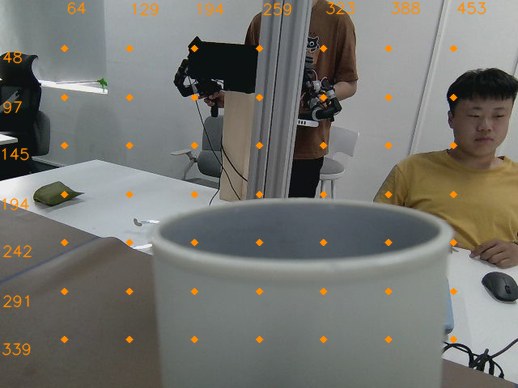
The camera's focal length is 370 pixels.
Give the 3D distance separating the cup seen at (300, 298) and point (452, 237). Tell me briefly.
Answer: Just about 49.3 inches.
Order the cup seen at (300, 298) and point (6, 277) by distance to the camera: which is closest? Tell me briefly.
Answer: The cup seen at (300, 298).
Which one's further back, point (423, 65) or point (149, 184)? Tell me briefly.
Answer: Point (423, 65) is the farther one.
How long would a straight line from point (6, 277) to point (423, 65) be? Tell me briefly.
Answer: It's about 87.5 inches.
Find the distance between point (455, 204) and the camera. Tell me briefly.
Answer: Approximately 48.0 inches.
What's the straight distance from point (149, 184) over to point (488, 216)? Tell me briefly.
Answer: I'd say 47.6 inches.
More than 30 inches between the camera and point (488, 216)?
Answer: yes
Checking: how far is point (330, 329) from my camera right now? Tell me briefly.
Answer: Point (330, 329) sits about 4.0 inches away.
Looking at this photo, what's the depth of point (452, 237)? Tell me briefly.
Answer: About 46.9 inches.
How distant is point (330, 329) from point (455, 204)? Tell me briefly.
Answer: Looks like 50.3 inches.
